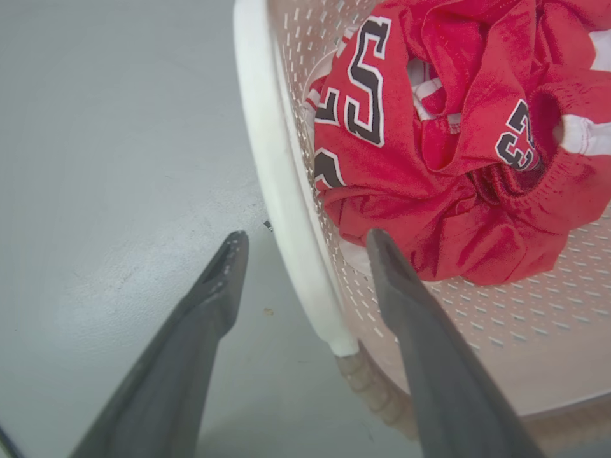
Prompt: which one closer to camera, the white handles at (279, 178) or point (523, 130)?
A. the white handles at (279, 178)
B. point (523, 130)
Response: A

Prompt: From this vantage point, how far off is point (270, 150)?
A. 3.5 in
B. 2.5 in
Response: A

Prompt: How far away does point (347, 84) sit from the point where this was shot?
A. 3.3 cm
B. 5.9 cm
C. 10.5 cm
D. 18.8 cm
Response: D

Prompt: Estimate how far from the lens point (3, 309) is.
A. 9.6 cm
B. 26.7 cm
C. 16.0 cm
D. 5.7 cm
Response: B

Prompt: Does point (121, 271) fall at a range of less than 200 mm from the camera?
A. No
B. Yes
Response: A

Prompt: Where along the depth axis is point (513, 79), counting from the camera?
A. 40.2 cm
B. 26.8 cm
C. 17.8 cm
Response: C

